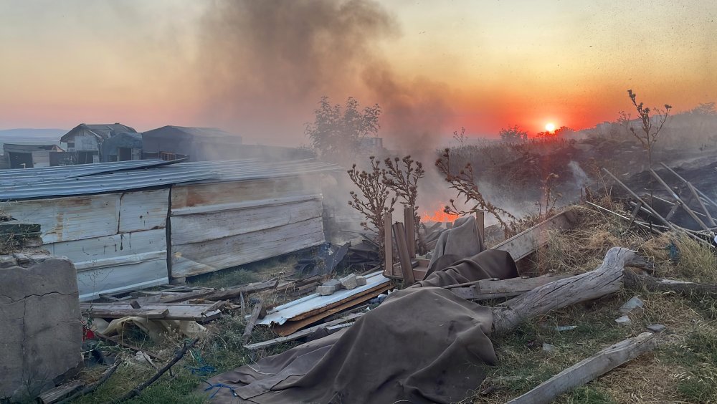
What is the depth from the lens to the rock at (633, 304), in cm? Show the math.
Edge pixels: (619, 310), (643, 302)
True span parallel to the image plane ~ 28.9 cm
Span in pixels = sqrt((643 - 619)**2 + (310 - 302)**2) = 25 px
Focal length ~ 460 px
Depth = focal length * true span / span in pixels = 460 * 28.9 / 25 = 531.8 cm
